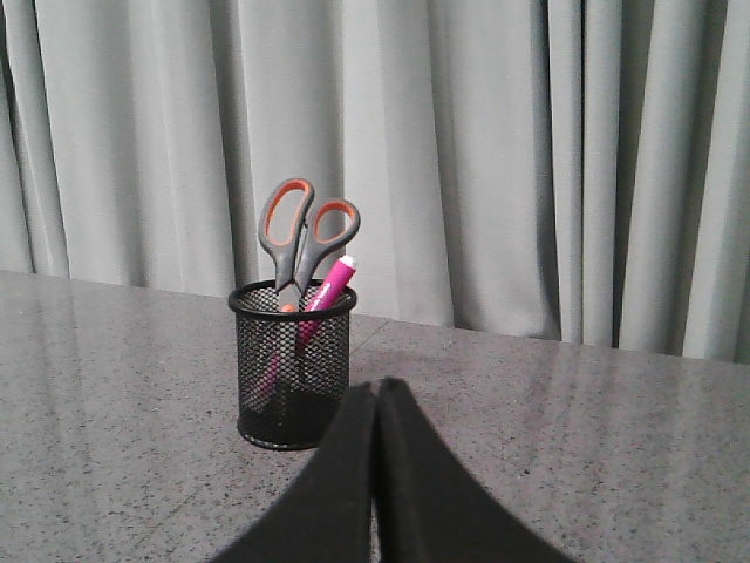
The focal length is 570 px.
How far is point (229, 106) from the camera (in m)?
0.712
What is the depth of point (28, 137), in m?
0.784
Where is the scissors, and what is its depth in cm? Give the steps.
Position in the image: (295, 269)
Opposite edges: (262, 214), (321, 260)
Apparent size = √((321 − 262)² + (260 − 214)²) = 75 px
Actual size ≈ 6.2 cm
Depth = focal length × actual size ÷ apparent size = 570 × 6.2 ÷ 75 = 47.1 cm
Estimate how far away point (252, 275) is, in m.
0.751
